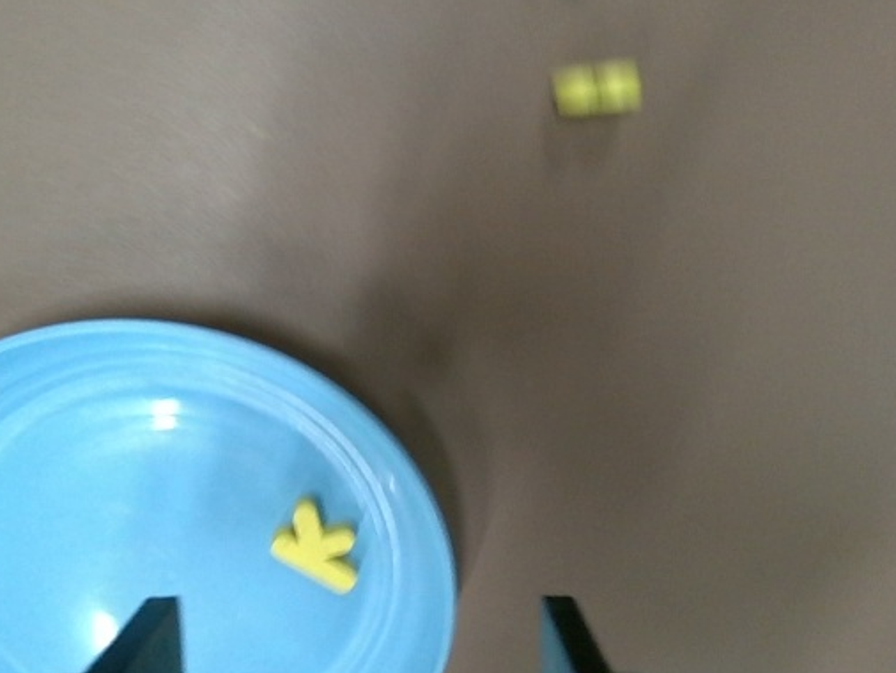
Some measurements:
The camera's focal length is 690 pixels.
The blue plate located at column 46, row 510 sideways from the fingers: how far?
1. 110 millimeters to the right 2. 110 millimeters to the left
2
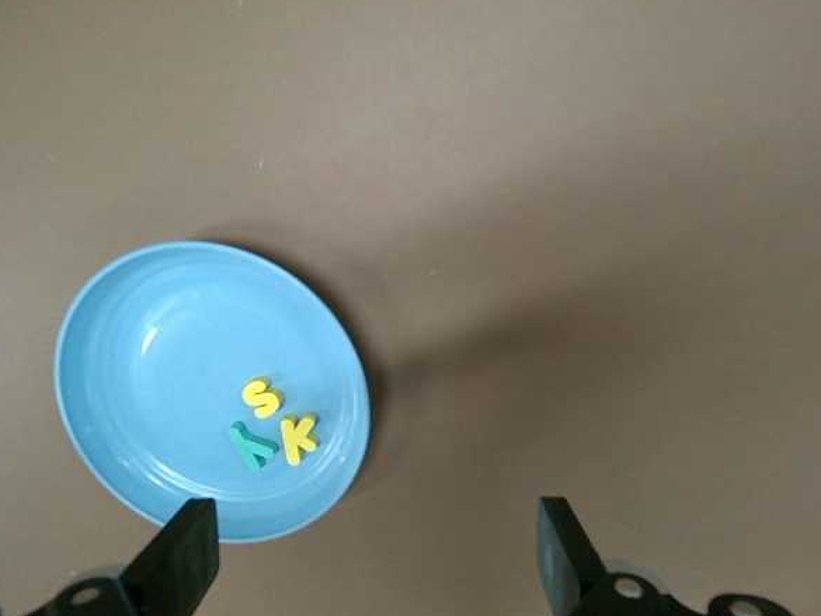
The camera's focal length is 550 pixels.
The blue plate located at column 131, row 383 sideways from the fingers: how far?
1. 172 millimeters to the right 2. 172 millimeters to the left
2
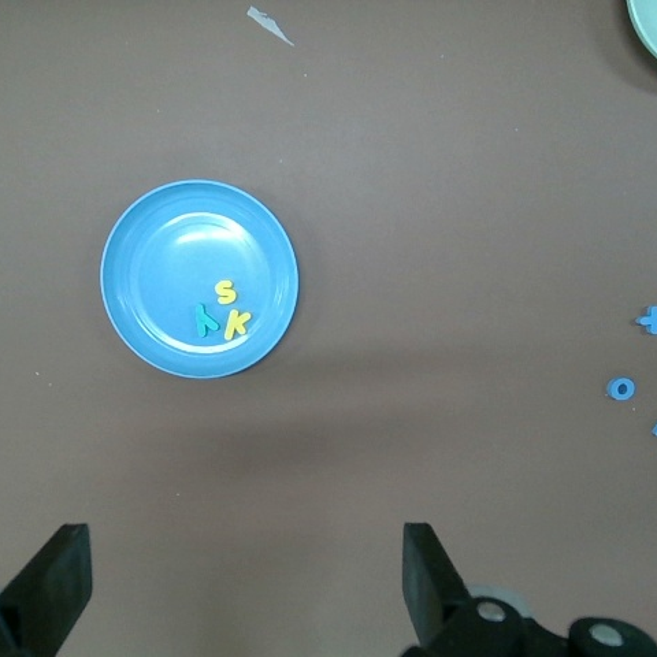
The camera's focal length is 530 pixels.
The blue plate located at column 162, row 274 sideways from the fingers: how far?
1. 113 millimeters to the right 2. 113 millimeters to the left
2
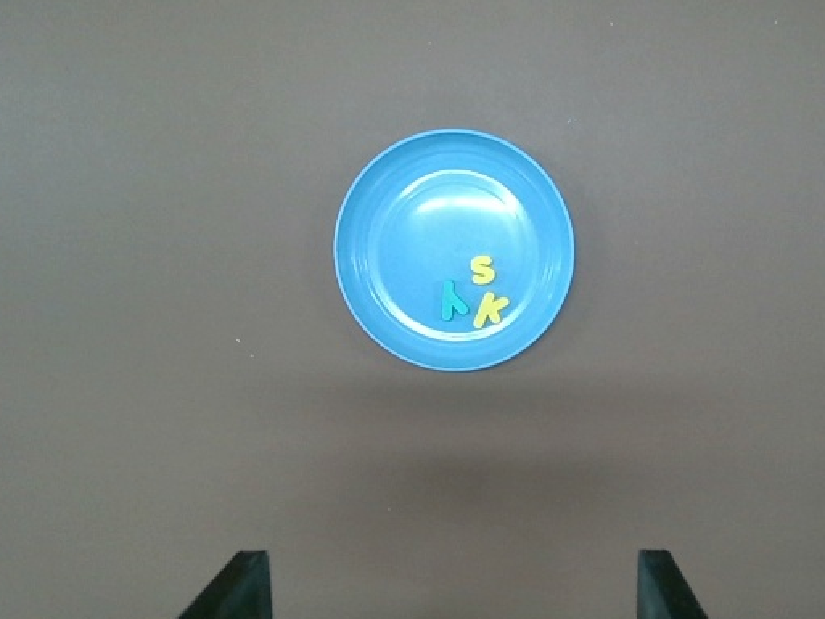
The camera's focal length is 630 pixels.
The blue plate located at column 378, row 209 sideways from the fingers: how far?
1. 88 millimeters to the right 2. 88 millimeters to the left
2
